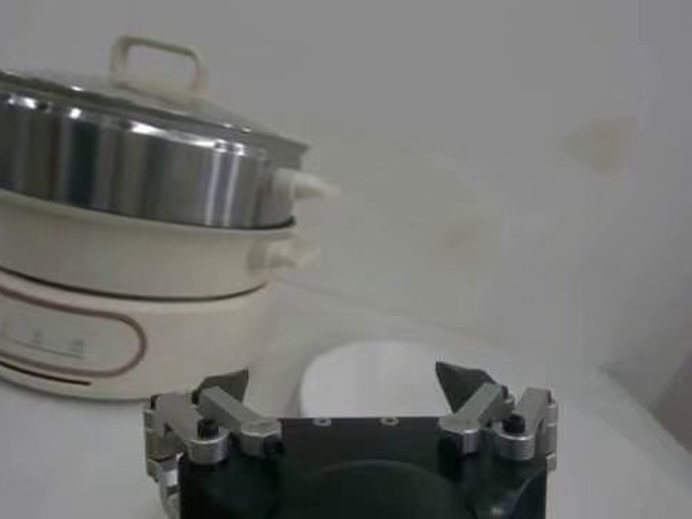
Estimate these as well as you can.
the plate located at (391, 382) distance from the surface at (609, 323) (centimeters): 42.4
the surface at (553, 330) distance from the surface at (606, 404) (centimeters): 14.7
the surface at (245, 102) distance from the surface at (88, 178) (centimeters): 49.0
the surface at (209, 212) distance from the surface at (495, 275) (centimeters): 51.0
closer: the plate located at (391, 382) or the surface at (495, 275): plate located at (391, 382)
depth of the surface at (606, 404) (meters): 0.601
